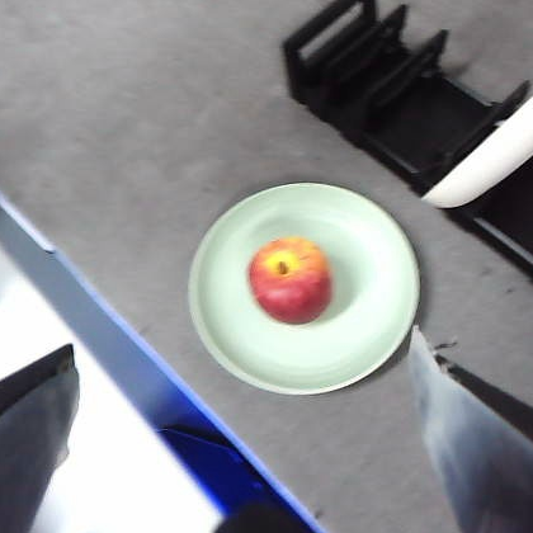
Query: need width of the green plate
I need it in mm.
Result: 201
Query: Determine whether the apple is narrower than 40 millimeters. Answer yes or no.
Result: No.
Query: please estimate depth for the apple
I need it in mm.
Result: 464
